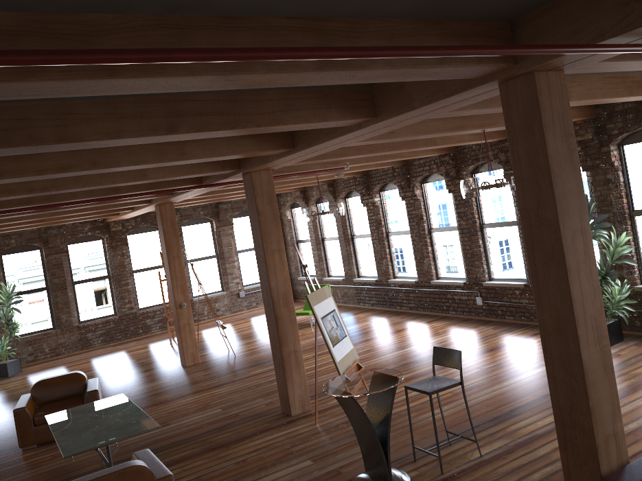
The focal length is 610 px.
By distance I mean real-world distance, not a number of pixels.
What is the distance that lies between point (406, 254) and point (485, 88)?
30.6 ft

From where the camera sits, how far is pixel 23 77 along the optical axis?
2.28 meters

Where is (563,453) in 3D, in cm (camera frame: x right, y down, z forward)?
(157, 138, 401)

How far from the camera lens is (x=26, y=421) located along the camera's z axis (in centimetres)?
808

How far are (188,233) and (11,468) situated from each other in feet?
31.9

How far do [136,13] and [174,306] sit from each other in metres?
9.44

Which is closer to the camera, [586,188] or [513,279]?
[586,188]

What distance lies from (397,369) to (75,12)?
744cm

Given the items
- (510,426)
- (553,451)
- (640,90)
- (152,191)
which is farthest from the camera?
(152,191)

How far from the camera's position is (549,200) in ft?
12.2

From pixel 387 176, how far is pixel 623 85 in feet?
22.1

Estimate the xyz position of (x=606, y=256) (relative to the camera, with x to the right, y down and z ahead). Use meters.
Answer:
(3.96, 0.22, 8.47)

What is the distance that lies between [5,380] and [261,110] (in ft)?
37.6

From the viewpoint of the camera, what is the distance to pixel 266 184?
759cm

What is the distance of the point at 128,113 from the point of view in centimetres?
391

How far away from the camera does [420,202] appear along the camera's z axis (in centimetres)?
1238

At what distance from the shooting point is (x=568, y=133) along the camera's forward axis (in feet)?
12.4

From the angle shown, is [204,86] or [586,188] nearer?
[204,86]

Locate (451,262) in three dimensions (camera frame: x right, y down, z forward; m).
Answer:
(2.57, 0.43, 12.03)

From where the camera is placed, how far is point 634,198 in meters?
8.54

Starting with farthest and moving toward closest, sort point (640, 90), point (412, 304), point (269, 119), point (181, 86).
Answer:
point (412, 304)
point (640, 90)
point (269, 119)
point (181, 86)

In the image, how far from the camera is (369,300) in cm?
1452

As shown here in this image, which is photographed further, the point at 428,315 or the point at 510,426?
the point at 428,315
